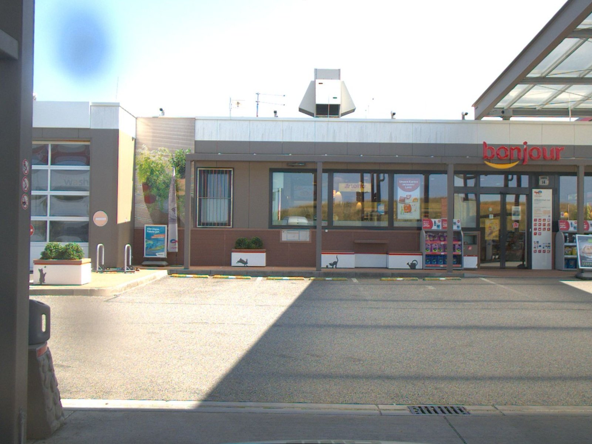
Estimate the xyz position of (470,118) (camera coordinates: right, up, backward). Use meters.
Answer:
(5.35, 3.02, -18.27)

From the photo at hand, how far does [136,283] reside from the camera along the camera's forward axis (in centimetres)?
1315

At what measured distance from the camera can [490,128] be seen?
1833cm

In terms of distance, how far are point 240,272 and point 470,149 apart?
792cm

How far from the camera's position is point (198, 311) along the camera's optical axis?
10.1m

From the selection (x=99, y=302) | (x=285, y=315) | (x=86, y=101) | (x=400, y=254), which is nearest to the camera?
(x=285, y=315)

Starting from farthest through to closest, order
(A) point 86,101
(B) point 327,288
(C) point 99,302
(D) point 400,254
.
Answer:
(D) point 400,254 → (A) point 86,101 → (B) point 327,288 → (C) point 99,302

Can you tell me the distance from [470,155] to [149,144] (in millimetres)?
9837

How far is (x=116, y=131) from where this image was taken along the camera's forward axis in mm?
16549

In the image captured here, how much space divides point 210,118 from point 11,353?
15.0 metres

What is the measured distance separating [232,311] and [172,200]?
8.61 m

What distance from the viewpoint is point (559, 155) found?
60.0 feet

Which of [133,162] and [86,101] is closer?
[86,101]

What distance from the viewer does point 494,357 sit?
22.7ft

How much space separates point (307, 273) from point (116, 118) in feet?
22.0

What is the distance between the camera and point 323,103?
20329mm

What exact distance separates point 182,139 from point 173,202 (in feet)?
6.13

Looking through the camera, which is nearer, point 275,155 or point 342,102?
point 275,155

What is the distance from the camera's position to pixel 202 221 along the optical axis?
18218 mm

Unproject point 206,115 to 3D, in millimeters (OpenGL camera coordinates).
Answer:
(-2757, 3112, -18417)

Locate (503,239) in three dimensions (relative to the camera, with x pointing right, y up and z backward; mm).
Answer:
(6364, -506, -18293)

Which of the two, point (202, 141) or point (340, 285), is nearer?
point (340, 285)

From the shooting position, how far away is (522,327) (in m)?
8.90
